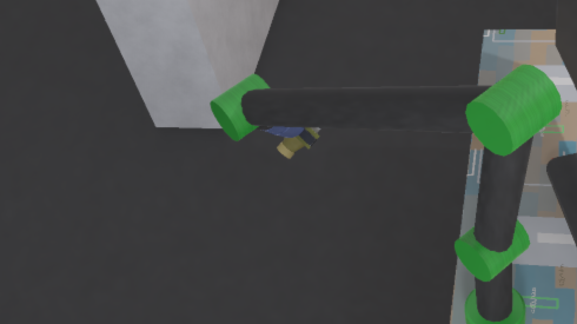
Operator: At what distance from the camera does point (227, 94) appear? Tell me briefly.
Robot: 1.25m or so.
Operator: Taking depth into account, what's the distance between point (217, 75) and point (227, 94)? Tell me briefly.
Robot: Straight line: 1.28m.
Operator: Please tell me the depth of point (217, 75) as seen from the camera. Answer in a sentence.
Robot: It's 2.51m away.
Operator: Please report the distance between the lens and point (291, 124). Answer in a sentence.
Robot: I'd estimate 1.17m.
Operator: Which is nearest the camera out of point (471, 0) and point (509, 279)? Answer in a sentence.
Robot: The closer one is point (509, 279).
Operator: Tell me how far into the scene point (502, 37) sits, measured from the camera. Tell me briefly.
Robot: 1.70m from the camera.
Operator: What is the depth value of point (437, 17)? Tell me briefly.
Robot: Somewhere near 2.82m.
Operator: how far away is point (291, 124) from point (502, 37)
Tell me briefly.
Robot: 0.70m
